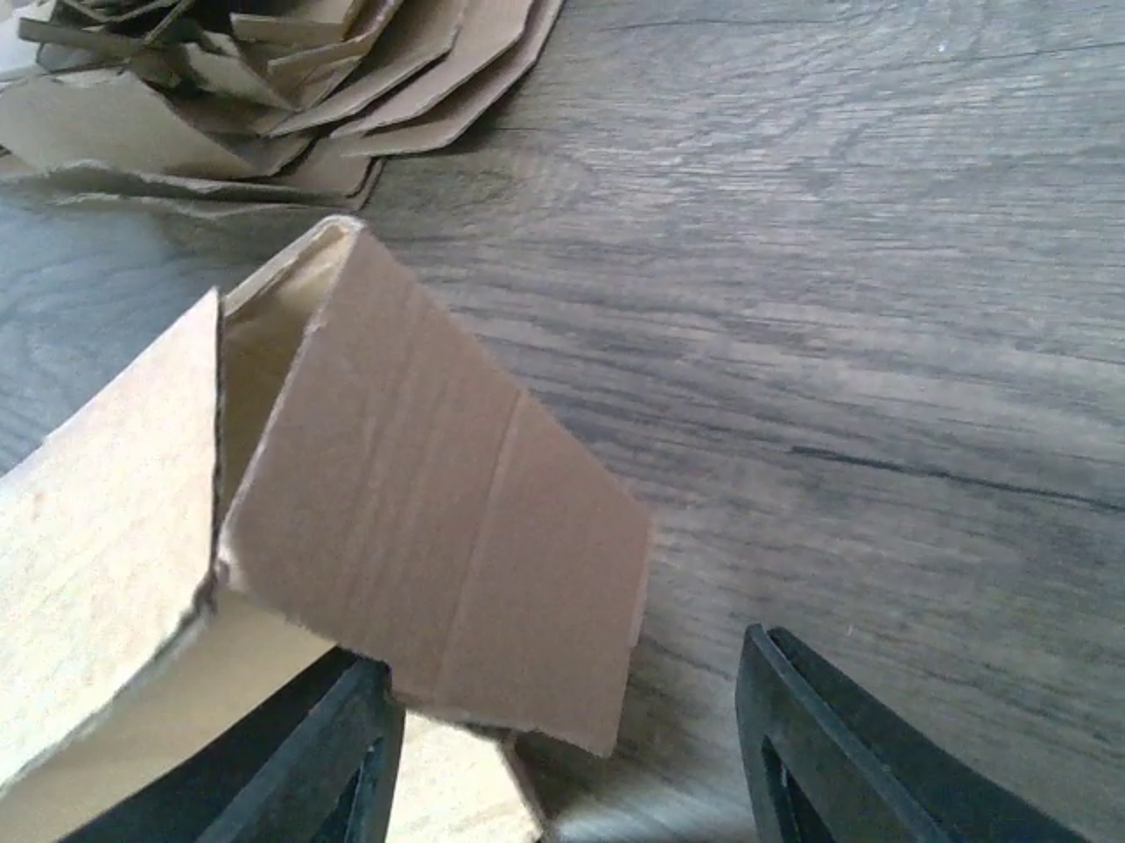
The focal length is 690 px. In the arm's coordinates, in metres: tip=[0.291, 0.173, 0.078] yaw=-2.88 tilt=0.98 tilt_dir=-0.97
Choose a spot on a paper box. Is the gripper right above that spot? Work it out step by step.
Paper box: pixel (313, 457)
Spot straight below the gripper: (707, 701)
Offset right in the image ≈ -0.012 m
Offset up in the image ≈ 0.019 m
Image right, in the arm's axes = (cos(yaw), sin(yaw)) = (cos(-2.88), sin(-2.88)) = (-0.966, -0.259)
Image up, in the arm's axes = (-sin(yaw), cos(yaw)) = (0.259, -0.966)
Move = offset right * image right + offset up * image up = -0.012 * (-0.966, -0.259) + 0.019 * (0.259, -0.966) = (0.017, -0.015) m
Target = tip + move = (0.291, 0.173) + (0.017, -0.015) = (0.308, 0.158) m
Length of the move = sqrt(0.017^2 + (-0.015)^2) = 0.023 m
Lined up (within 0.02 m)? 0.023 >= 0.02, so no
